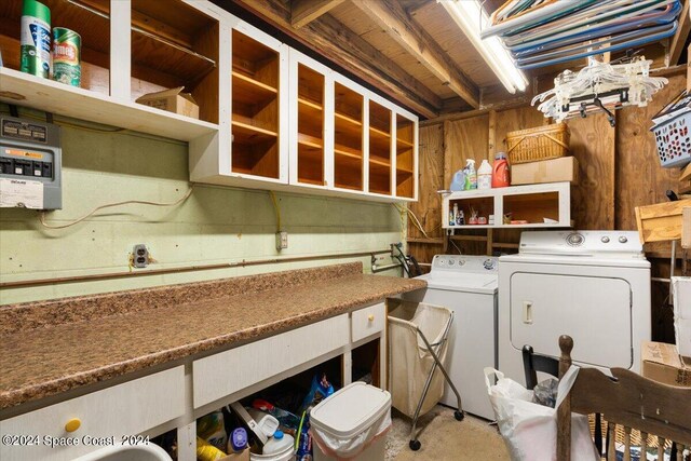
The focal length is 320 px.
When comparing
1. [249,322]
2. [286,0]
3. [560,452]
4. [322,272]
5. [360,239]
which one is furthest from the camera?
[360,239]

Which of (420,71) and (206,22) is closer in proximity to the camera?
(206,22)

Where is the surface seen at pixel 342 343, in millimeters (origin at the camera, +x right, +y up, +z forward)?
(-15, -615, 1724)

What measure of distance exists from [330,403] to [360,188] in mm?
1574

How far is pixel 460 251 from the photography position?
3.13 m

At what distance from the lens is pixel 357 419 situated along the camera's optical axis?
139cm

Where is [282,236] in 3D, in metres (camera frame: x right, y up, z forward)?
(-0.43, -0.04, 2.15)

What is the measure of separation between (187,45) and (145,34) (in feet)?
1.18

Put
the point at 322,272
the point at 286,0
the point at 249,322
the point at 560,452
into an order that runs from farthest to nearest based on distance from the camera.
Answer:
1. the point at 322,272
2. the point at 286,0
3. the point at 249,322
4. the point at 560,452

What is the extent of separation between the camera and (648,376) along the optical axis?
135 cm

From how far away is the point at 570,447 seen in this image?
810mm

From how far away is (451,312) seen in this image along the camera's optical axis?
84.4 inches

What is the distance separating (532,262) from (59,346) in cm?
238

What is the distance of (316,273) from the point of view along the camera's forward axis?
91.9 inches

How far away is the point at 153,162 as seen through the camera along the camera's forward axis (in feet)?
5.17

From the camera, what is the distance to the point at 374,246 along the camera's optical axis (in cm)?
304

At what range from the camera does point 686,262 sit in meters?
2.05

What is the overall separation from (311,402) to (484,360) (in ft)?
4.03

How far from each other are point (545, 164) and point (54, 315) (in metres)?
2.93

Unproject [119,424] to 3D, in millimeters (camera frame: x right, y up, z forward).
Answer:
(-672, -577, 943)

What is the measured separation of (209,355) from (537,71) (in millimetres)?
3242

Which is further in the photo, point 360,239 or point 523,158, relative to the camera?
point 360,239

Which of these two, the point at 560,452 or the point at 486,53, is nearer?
the point at 560,452
